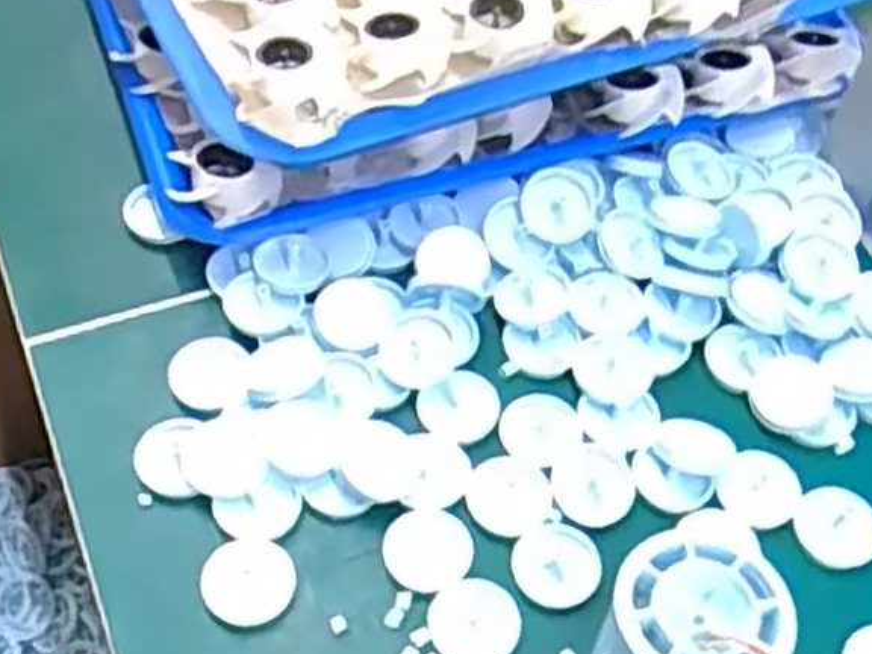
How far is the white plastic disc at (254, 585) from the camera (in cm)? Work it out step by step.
Endpoints: (199, 585), (297, 585)
Real size ≈ 3.4 cm
Size in the image = 297 − 199 = 98 px
Focal length ≈ 1150 px
Depth = focal length × real size / size in the image = 1150 × 3.4 / 98 = 39.9 cm
